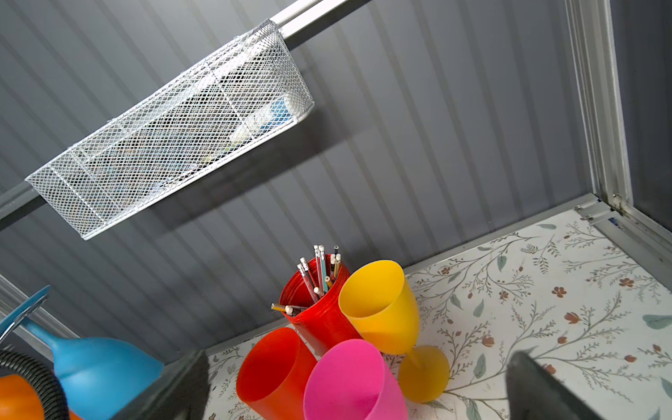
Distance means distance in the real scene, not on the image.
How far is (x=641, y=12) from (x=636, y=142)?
0.583 feet

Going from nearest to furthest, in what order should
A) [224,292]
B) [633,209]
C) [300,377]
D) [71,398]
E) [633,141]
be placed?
[300,377]
[71,398]
[633,141]
[633,209]
[224,292]

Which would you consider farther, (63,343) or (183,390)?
(63,343)

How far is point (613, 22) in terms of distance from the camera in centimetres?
35.8

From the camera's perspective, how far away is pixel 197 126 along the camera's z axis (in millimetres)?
394

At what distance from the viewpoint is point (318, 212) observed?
1.907 ft

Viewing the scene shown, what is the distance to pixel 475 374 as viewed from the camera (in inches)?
15.07

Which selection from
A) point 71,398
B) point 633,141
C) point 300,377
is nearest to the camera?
point 300,377

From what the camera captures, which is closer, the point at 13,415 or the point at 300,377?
the point at 300,377

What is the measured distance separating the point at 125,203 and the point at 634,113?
0.726 meters

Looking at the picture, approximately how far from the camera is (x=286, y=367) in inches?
15.67

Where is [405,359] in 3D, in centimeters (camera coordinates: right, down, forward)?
(10.4, 20.7, 44.9)

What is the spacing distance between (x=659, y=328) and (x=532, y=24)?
1.280 ft

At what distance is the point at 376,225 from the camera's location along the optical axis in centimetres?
58.4

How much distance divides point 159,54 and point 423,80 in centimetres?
40.4

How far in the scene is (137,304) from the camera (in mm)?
736

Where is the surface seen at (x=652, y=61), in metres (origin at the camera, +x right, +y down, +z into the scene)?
(0.379, -0.167, 0.325)

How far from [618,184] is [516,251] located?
0.667ft

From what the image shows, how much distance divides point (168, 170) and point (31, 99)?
318 millimetres

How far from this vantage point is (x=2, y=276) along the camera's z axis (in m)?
0.719

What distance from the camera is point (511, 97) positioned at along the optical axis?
45.2cm

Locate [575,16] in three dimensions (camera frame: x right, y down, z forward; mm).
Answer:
(334, -253, 385)

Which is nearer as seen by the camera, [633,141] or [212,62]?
[212,62]
